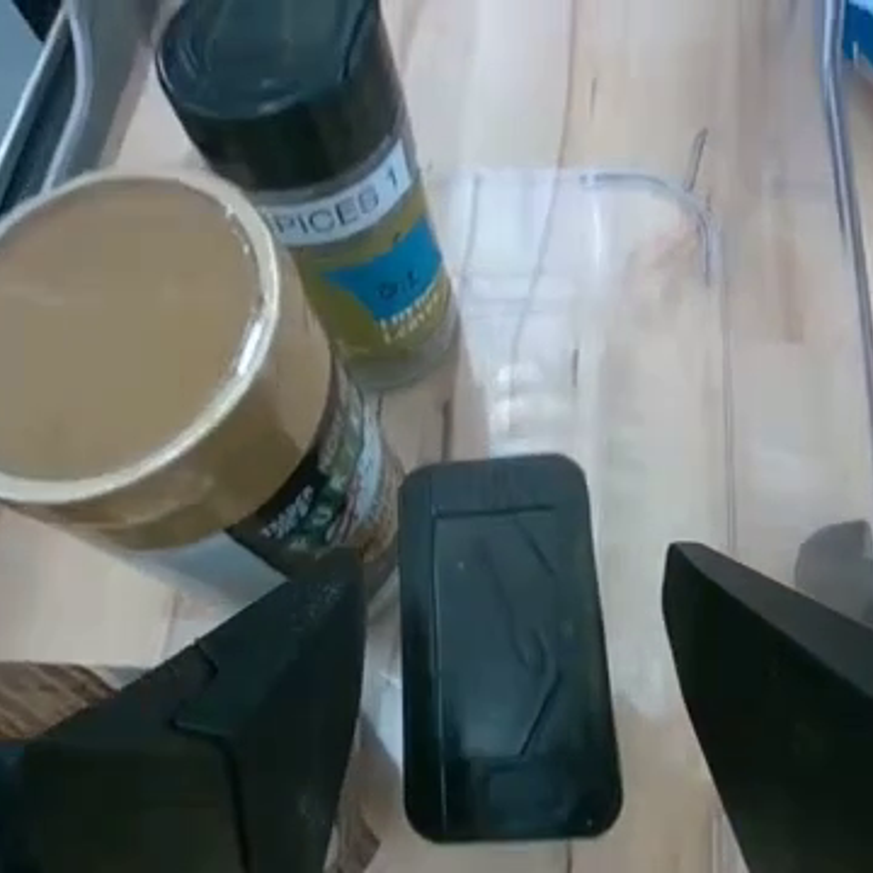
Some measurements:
In a horizontally mirrored copy of this shot, the dark spice bottle near (311,180) sits on which side of the tan-lidded jar, left or right?
Answer:
left
Looking at the front of a transparency of this image, is the dark spice bottle near (311,180) on the left or right of the tan-lidded jar?
Answer:
right
